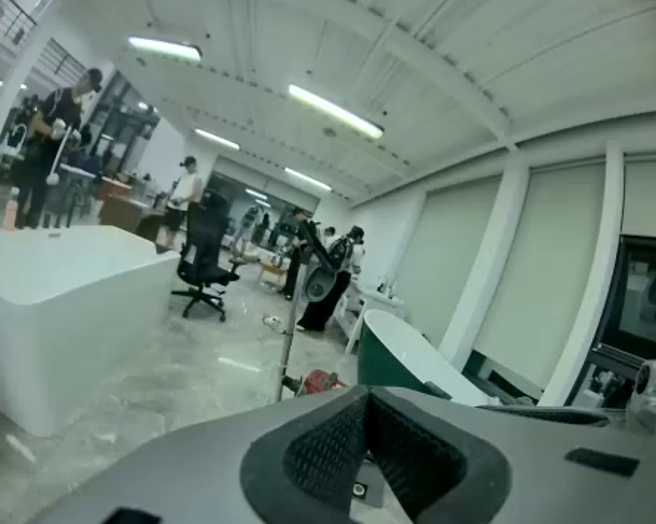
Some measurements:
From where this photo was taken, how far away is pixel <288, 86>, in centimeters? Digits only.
269.3
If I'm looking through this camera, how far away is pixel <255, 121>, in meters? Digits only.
4.085
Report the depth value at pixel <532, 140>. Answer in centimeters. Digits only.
149.5
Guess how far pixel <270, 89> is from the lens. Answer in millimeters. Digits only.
2884
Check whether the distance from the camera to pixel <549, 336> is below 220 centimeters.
yes
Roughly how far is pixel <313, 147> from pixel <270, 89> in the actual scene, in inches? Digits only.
65.9
